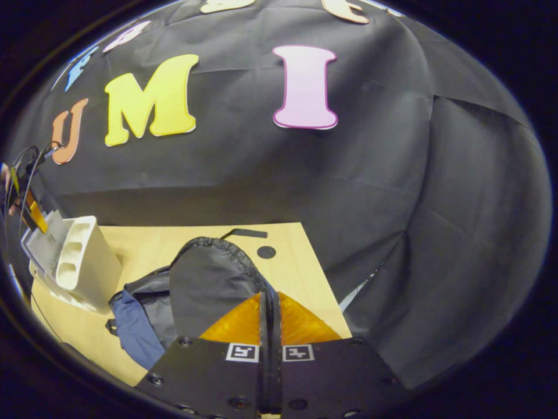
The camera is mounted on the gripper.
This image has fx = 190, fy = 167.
Where along the depth axis is the point at <285, 252>, counting from the camera? A rough figure will do.
Maybe 0.56 m.
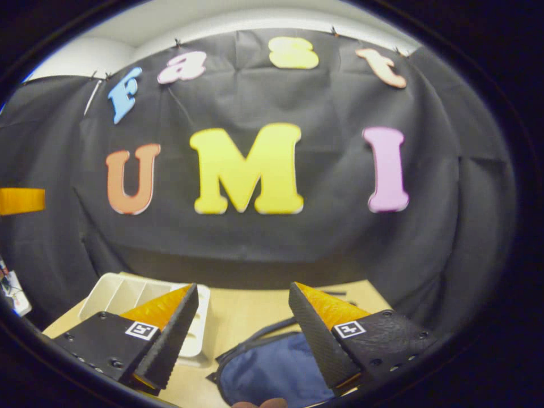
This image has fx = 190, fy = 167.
Where along the depth axis is the white bookshelf near <118, 292>, counting from the camera? A rough figure will do.
Maybe 0.34 m.
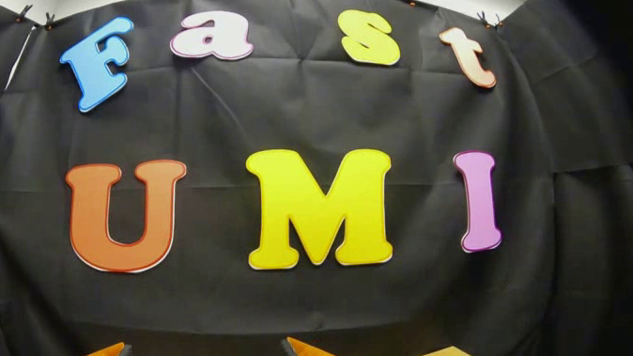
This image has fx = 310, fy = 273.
Where along the depth axis is the point at <10, 284>, counting from the camera? A rough figure will do.
Maybe 0.36 m.
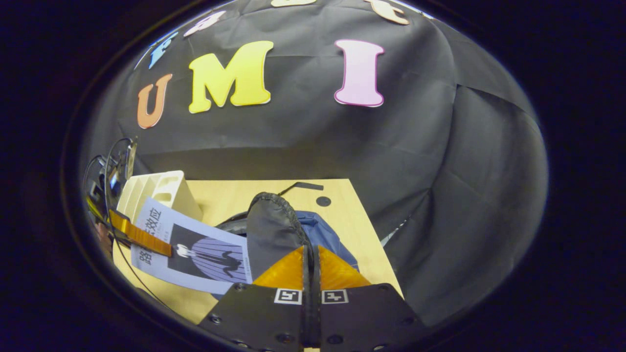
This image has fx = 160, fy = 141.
Where along the depth axis is the point at <412, 165>, counting from the camera? A rough figure will do.
Maybe 0.59 m.
